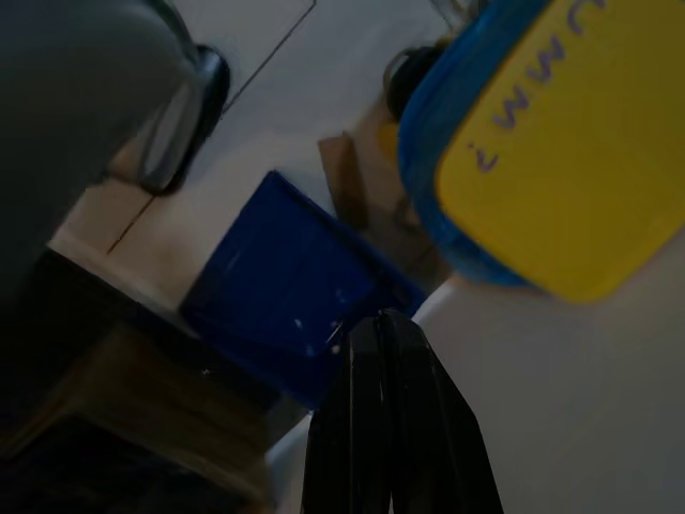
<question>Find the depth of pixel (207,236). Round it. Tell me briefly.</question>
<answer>Looking through the camera, pixel (207,236) is about 67 cm away.</answer>
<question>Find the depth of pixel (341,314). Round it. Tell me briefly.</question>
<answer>The distance between the lens and pixel (341,314) is 77 cm.</answer>
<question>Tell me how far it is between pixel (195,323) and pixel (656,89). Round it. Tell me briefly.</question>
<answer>distance from pixel (195,323) to pixel (656,89) is roughly 65 cm</answer>
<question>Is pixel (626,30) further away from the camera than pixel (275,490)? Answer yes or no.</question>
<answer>no</answer>
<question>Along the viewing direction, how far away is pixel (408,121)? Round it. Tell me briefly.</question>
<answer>The distance from the camera to pixel (408,121) is 45 cm.</answer>
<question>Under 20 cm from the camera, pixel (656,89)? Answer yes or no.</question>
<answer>no</answer>
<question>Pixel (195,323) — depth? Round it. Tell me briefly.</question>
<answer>Pixel (195,323) appears at a camera distance of 70 cm.</answer>
